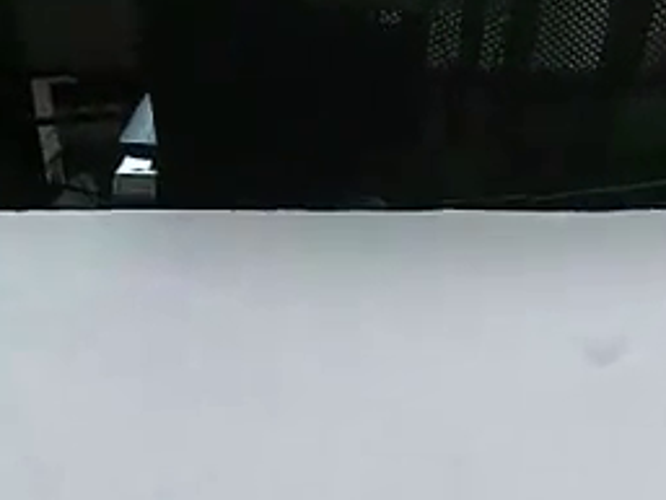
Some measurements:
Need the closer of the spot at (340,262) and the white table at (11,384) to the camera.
white table at (11,384)
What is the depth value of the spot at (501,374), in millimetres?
407
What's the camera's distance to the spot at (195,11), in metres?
0.619
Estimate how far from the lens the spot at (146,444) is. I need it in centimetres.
37.1
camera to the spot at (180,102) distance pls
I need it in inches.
26.3
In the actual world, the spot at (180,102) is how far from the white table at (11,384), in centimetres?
30.4
